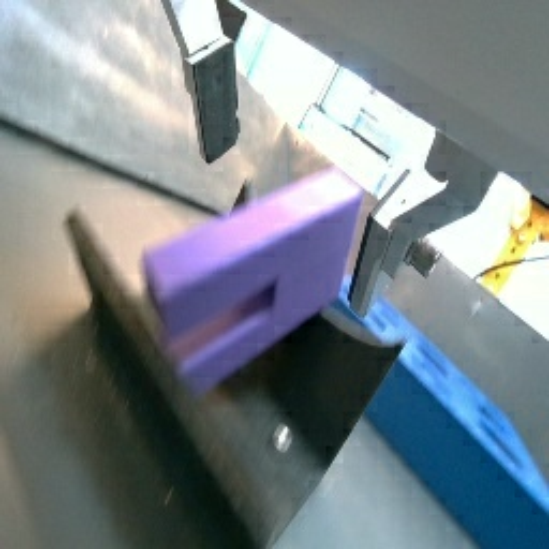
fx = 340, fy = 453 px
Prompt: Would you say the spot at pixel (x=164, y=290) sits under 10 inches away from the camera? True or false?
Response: True.

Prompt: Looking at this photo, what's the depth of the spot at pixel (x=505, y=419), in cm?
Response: Somewhere near 39.8 centimeters.

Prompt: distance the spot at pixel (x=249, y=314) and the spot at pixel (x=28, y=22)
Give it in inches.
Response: Around 10.5 inches.

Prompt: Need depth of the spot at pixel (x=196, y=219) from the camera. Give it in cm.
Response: Somewhere near 38.0 centimeters.

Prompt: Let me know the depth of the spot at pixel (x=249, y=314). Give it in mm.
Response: Roughly 147 millimeters from the viewpoint.

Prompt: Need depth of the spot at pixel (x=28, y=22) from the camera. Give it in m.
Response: That's 0.260 meters.

